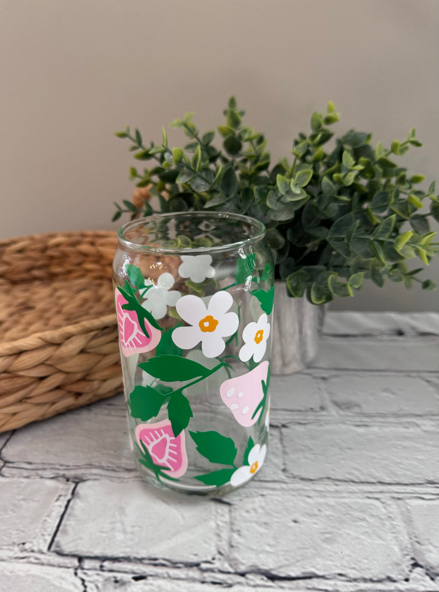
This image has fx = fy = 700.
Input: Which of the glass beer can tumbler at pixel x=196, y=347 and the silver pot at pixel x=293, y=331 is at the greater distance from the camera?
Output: Farther: the silver pot
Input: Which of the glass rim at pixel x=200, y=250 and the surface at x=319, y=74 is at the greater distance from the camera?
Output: Farther: the surface at x=319, y=74
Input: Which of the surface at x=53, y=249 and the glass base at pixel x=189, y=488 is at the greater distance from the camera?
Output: Farther: the surface at x=53, y=249
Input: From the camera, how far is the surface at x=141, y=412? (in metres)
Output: Around 0.345 metres.
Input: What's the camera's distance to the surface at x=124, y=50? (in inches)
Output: 19.5 inches or so.
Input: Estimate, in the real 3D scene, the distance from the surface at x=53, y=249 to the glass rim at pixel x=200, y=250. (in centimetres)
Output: I'd say 24.5 centimetres.
